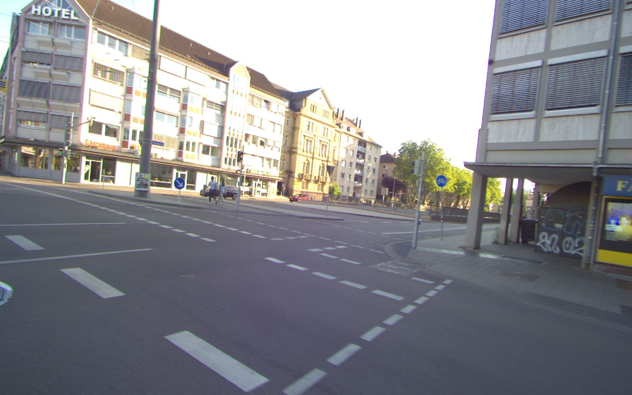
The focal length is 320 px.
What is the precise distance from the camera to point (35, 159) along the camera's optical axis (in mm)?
42931

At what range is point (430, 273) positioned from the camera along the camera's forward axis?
828 cm

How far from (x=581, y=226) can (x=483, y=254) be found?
470cm

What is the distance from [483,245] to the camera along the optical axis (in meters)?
15.0

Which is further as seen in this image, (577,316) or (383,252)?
(383,252)

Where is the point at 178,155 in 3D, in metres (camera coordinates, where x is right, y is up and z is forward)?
(-18.32, 6.40, 42.91)

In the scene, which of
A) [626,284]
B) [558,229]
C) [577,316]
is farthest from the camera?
[558,229]

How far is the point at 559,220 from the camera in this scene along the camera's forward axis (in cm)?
1360

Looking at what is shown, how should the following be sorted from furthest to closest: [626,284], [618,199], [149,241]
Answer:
[618,199]
[626,284]
[149,241]

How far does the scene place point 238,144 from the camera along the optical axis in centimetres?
4948

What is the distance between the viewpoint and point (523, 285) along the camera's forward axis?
7790 mm

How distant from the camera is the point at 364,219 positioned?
25.1 metres

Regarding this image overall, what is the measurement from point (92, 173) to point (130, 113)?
929cm

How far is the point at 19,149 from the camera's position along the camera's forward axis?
34.4 metres

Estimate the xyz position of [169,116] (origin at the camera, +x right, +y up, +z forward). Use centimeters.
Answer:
(-1998, 1171, 4372)

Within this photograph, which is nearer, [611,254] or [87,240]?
[87,240]

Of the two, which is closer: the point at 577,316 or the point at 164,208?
the point at 577,316

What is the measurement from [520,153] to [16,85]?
45097 millimetres

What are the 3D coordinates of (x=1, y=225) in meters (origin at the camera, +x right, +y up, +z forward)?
(-7.31, -0.43, 7.51)

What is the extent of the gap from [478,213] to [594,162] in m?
3.82

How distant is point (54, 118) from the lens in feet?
111

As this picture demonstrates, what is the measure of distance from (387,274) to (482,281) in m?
2.37

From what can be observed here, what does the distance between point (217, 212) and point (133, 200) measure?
4212mm
